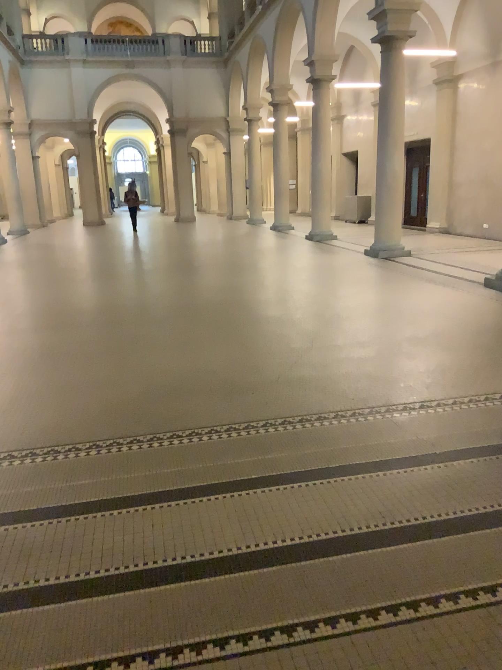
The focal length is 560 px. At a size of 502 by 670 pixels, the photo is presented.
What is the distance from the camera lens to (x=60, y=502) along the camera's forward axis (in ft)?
9.24

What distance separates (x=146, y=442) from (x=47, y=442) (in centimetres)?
64

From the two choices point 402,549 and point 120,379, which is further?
point 120,379

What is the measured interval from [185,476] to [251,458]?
0.41m

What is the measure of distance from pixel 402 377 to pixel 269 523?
7.23 feet

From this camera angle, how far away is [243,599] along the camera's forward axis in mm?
2119

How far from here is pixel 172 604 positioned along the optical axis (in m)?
2.10

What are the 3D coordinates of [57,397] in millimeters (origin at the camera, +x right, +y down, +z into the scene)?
(-1453, 530, 4199)

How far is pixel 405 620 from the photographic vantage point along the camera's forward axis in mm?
1981

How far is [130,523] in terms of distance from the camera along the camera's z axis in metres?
2.62

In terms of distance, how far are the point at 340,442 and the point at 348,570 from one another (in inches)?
45.7

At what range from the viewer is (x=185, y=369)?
15.5 ft

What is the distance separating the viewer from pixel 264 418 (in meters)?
3.76

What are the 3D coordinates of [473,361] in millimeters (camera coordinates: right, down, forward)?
(1879, 282, 4676)

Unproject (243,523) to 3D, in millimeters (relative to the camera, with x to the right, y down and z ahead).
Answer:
(-31, 912, 2590)

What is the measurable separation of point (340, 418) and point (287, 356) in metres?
1.33

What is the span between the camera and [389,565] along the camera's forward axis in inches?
89.5

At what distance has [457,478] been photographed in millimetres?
2889

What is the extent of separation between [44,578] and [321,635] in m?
1.14
